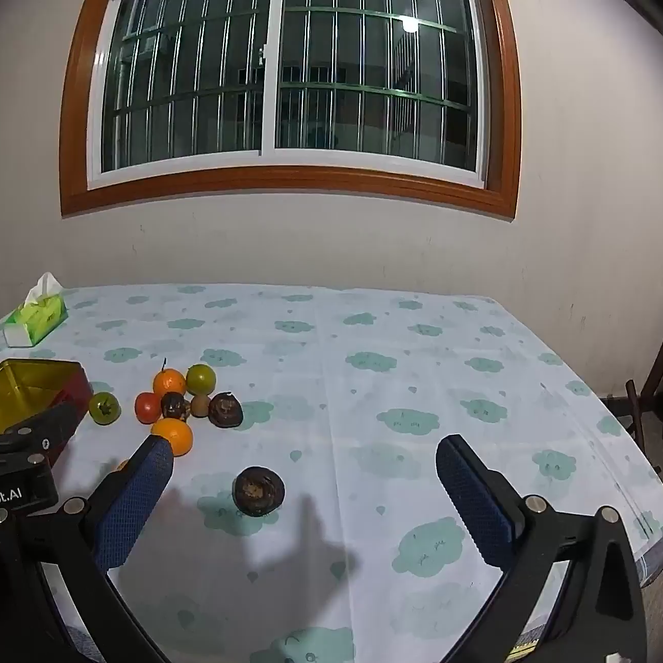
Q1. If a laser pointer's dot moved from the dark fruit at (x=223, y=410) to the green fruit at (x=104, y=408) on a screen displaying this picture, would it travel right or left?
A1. left

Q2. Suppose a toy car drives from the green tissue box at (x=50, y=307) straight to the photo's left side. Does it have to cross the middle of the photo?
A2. no

